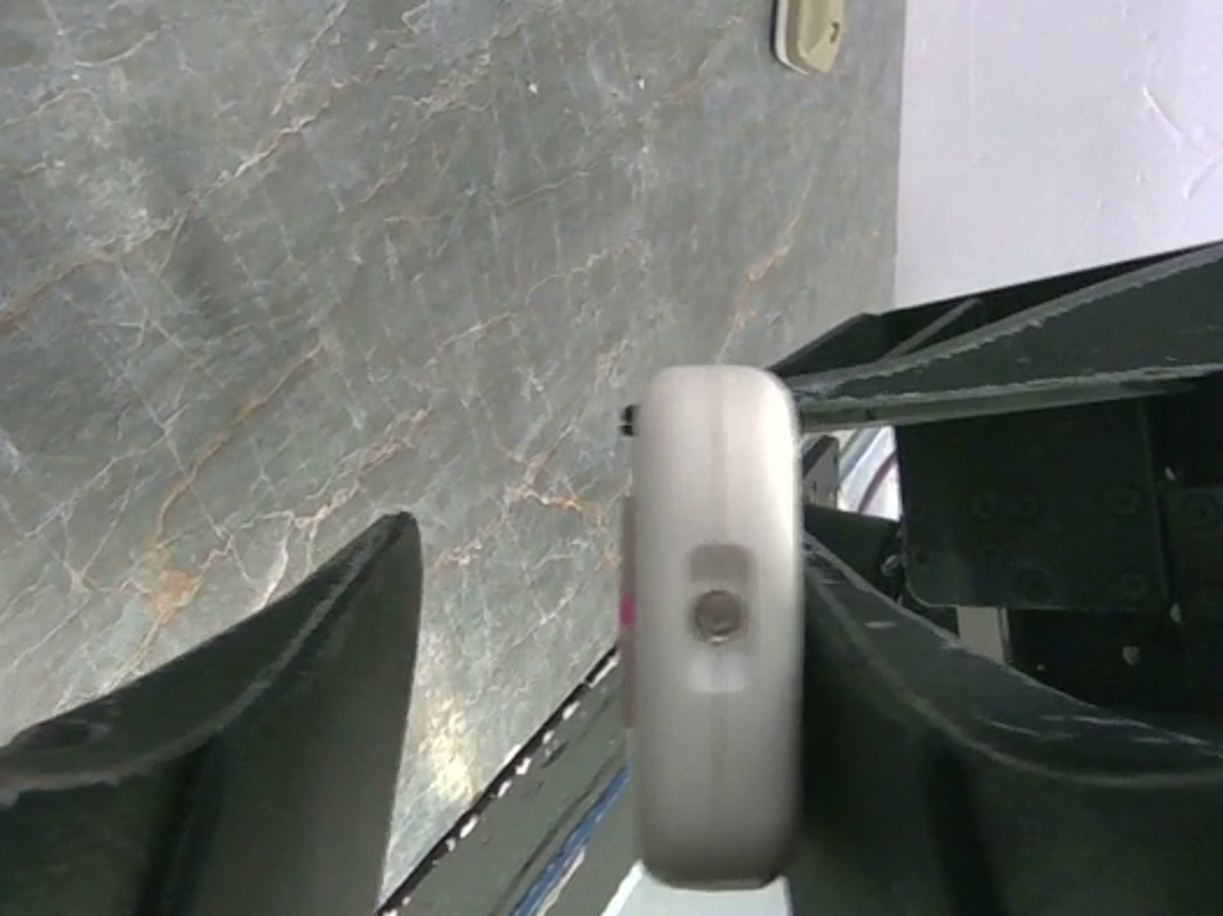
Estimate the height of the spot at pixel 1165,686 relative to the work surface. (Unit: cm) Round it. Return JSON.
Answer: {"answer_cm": 19}
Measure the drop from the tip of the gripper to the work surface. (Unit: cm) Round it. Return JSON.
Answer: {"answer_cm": 11}
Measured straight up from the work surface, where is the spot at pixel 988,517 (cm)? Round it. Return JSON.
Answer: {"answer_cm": 15}
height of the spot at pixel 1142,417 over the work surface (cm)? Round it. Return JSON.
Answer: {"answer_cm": 18}
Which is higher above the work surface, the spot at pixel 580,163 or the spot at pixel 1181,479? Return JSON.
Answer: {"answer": "spot at pixel 1181,479"}
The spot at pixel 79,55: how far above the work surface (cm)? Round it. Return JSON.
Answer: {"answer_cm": 0}
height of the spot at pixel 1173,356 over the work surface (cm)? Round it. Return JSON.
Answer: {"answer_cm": 18}
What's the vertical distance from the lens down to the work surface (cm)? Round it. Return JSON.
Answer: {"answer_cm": 18}
